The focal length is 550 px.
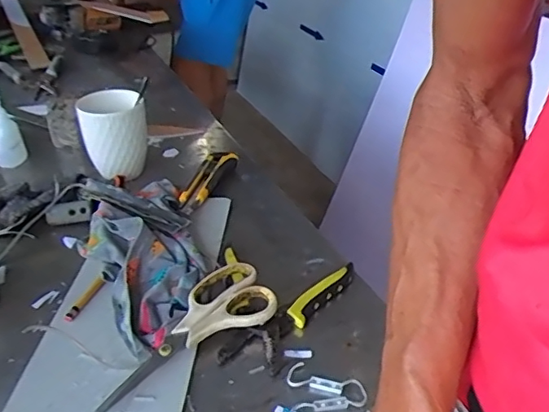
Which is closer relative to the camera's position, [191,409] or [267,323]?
[191,409]

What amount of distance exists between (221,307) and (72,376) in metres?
0.13

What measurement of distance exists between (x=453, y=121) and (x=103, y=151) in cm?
46.1

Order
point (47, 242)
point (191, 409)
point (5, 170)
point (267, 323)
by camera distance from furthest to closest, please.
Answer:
point (5, 170) > point (47, 242) > point (267, 323) > point (191, 409)

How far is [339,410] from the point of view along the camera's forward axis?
1.387ft

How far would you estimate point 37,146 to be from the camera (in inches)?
31.31

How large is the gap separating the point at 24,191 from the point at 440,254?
19.99 inches

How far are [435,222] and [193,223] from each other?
31.8 centimetres

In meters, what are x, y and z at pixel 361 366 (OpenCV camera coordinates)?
(0.072, 0.134, 0.461)

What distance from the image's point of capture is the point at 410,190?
0.37m

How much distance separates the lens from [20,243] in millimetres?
607

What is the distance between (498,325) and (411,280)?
0.245 feet

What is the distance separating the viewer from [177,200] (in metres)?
0.65

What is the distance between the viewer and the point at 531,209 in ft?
0.92

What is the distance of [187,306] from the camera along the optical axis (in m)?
0.50

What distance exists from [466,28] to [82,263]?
1.430ft

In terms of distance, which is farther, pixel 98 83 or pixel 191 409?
pixel 98 83

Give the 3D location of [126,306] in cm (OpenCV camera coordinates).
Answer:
(-13.8, 9.4, 51.4)

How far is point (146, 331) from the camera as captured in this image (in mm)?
479

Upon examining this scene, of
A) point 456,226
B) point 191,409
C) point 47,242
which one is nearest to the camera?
point 456,226

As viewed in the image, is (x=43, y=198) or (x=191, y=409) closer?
(x=191, y=409)

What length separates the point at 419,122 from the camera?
372 mm

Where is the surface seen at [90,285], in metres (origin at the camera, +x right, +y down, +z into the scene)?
(-0.178, 0.077, 0.535)
